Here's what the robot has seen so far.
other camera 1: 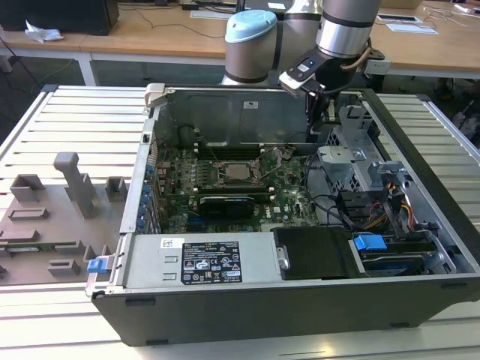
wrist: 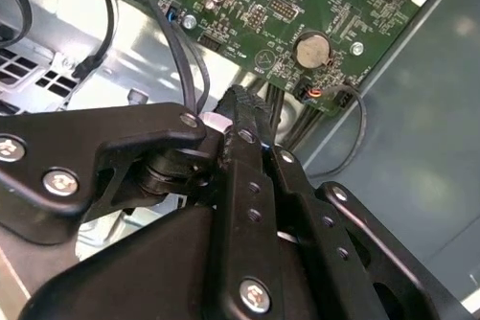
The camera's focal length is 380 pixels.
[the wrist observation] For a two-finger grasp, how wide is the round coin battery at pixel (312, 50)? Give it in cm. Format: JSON {"value_cm": 2.3}
